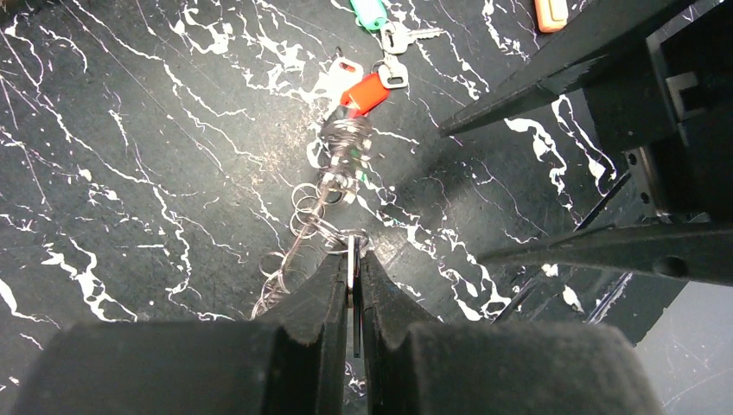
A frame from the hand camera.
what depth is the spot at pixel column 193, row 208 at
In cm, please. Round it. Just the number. 27
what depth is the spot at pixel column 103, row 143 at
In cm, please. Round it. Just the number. 26
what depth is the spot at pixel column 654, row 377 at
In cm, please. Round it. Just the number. 35
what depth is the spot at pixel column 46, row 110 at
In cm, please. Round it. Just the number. 25
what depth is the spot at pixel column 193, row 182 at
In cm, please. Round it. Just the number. 27
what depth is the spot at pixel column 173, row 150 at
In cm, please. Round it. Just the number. 27
